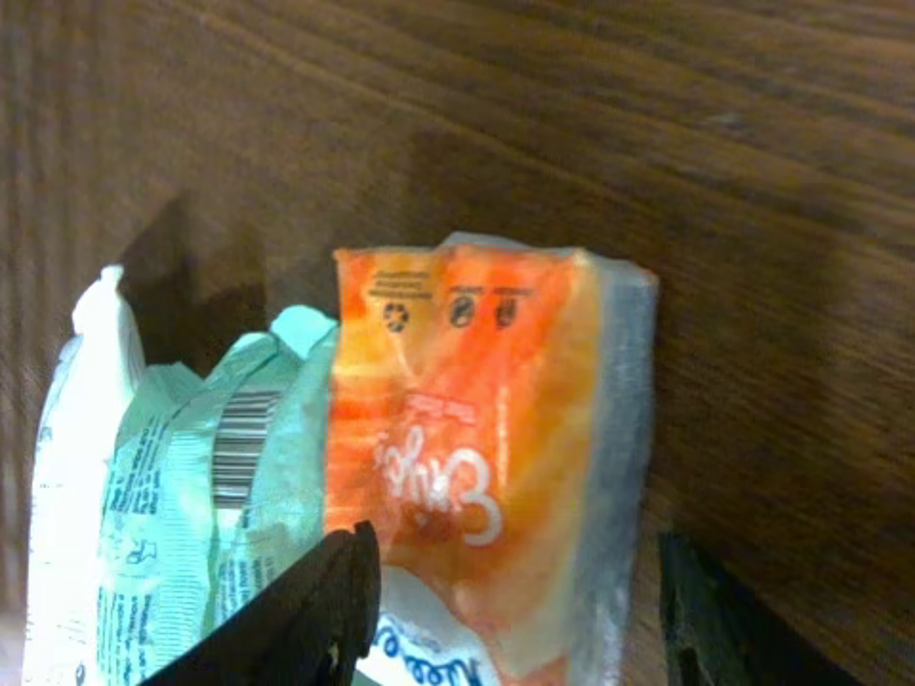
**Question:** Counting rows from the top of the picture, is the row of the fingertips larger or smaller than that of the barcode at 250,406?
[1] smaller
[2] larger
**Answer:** [2] larger

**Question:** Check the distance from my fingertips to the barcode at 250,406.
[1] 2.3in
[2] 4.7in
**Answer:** [1] 2.3in

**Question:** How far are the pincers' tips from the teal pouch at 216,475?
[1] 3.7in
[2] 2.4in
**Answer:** [2] 2.4in

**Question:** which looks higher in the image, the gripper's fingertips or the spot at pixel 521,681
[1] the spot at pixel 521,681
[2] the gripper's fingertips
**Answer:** [2] the gripper's fingertips

